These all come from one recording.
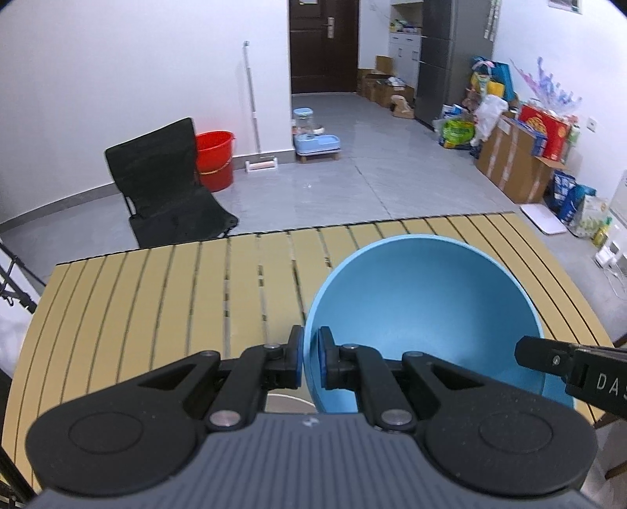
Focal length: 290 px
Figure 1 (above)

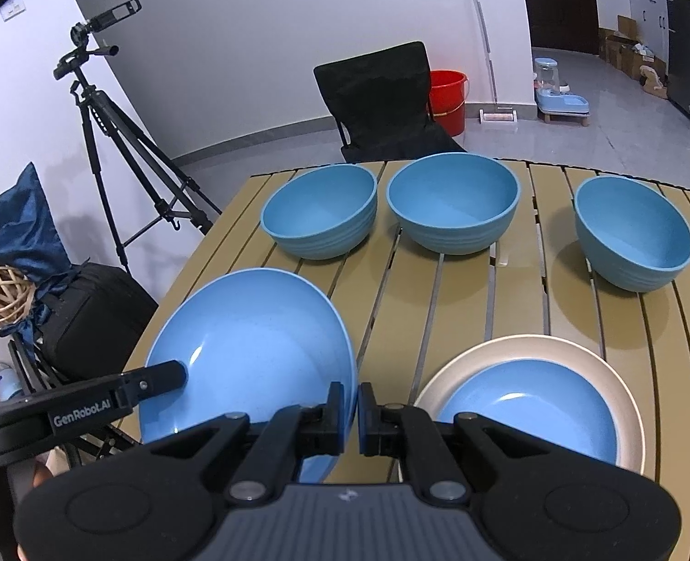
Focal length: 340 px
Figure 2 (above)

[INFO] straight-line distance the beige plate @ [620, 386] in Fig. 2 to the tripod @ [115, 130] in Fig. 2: 40 inches.
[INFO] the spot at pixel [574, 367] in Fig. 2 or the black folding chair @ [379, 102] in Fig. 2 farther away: The black folding chair @ [379, 102] in Fig. 2.
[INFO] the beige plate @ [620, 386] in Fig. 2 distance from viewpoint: 8 inches.
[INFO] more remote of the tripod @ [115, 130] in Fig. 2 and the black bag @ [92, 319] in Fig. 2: The tripod.
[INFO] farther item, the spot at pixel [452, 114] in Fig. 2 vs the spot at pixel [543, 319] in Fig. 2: The spot at pixel [452, 114] in Fig. 2.
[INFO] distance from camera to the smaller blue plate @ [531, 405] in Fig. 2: 9 inches.
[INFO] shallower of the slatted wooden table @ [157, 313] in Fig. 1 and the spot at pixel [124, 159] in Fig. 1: The slatted wooden table @ [157, 313] in Fig. 1.
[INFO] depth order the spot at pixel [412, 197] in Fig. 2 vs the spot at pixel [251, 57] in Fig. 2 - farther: The spot at pixel [251, 57] in Fig. 2.
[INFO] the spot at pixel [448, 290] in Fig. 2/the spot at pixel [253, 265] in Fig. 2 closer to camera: The spot at pixel [448, 290] in Fig. 2.
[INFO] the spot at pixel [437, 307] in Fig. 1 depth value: 7 inches.
